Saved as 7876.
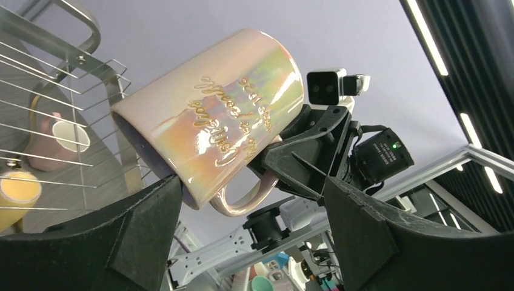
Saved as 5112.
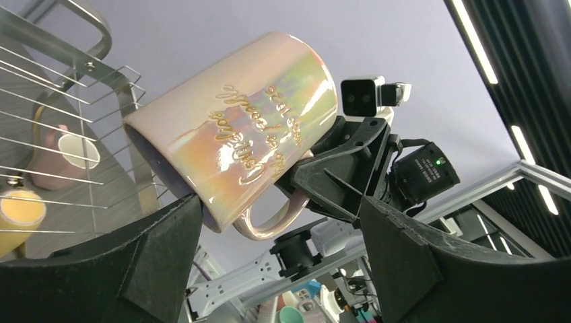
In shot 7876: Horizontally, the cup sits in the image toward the left.
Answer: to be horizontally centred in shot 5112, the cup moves right.
